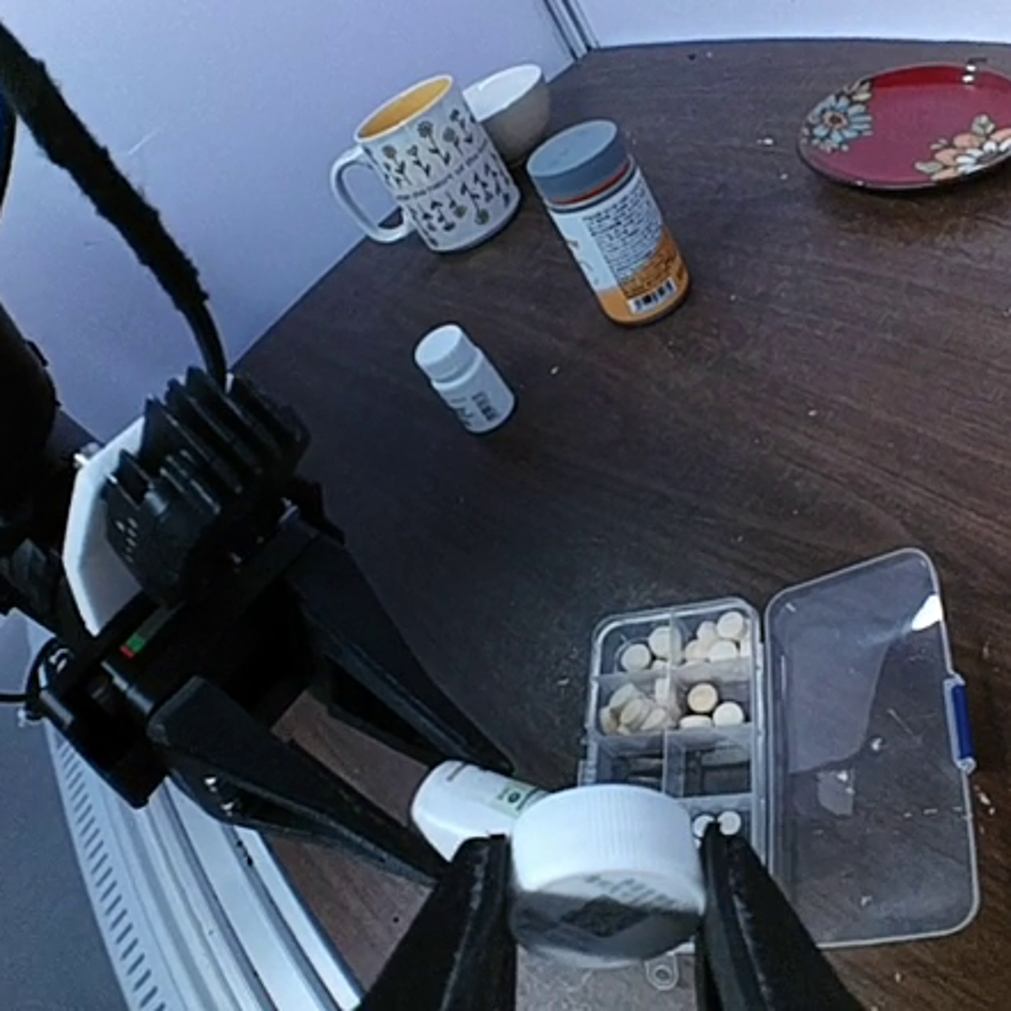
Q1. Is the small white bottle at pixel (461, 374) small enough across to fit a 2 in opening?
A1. yes

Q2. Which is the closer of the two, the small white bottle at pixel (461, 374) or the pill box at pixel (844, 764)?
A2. pill box

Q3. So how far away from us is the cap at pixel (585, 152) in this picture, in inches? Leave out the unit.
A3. 14.4

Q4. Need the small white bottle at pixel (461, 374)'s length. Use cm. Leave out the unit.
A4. 6.4

